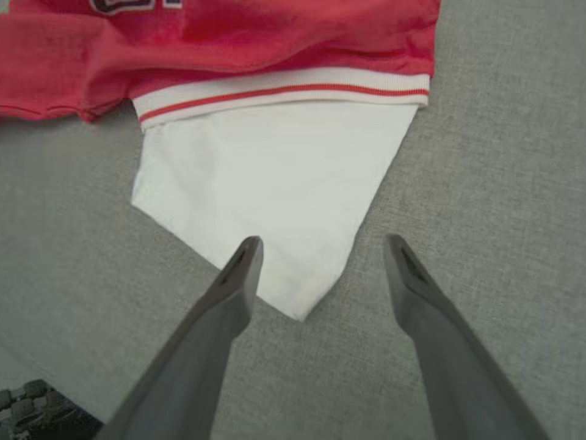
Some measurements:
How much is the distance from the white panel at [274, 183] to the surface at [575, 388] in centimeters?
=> ~15.2 cm
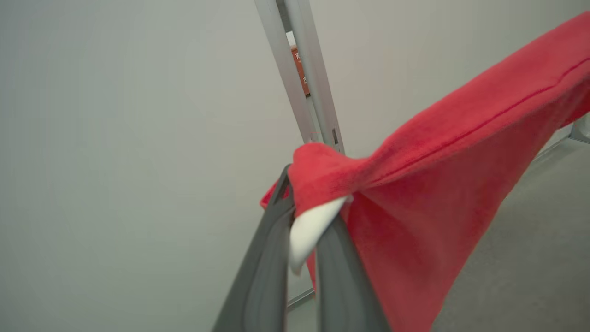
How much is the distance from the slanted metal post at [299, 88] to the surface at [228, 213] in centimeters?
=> ~28.5 cm
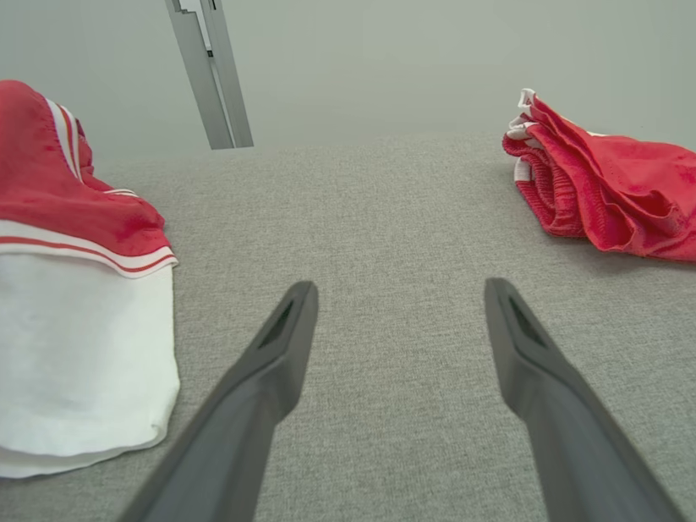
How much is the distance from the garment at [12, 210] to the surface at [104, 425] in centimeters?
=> ~10.6 cm
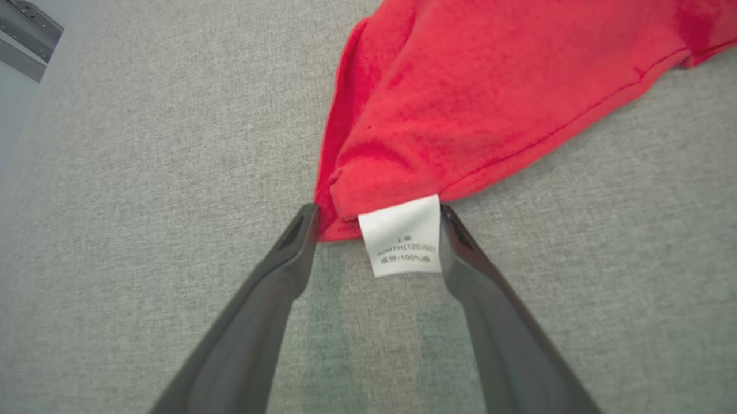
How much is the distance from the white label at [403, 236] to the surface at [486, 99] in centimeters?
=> ~5.4 cm
